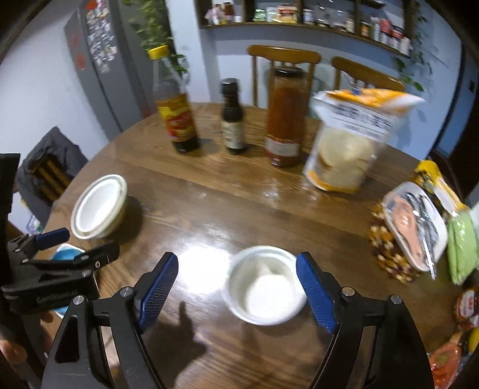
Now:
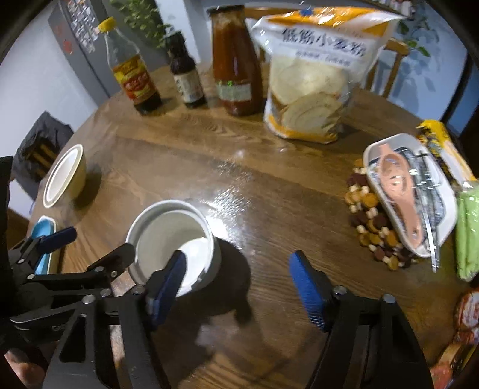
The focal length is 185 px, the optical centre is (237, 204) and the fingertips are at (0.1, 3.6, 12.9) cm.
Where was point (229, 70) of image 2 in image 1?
[281, 128]
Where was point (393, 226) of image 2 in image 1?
[403, 253]
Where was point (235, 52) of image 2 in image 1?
[290, 114]
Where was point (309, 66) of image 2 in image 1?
[351, 137]
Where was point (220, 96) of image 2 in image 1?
[268, 149]
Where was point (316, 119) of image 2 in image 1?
[351, 178]
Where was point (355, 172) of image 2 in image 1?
[375, 216]
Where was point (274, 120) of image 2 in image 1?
[316, 176]
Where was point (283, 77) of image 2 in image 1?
[331, 144]
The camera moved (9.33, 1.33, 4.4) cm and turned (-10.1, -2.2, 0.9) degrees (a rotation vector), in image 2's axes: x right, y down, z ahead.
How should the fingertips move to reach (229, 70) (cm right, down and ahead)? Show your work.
Same point in image 1: (281, 128)
Lens distortion: too large to triangulate
Depth by eye ≈ 20.3 cm
Right of the camera ≈ -1.2 cm
Down from the camera ≈ -18.3 cm
Offset = (right, down, depth) − fingertips = (-1.2, -18.3, 20.3) − (0.1, 3.6, 12.9) = (-1.3, -21.9, 7.4) cm
Would closing now pinch that exact spot? no
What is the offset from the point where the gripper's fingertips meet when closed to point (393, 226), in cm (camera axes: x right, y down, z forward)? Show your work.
Same point in image 1: (403, 253)
Lens distortion: too large to triangulate
Depth by eye ≈ 14.4 cm
Right of the camera ≈ 16.5 cm
Down from the camera ≈ 2.4 cm
Offset = (right, down, depth) − fingertips = (16.5, 2.4, 14.4) − (0.1, 3.6, 12.9) = (16.4, -1.2, 1.5) cm
Would closing now pinch that exact spot? no
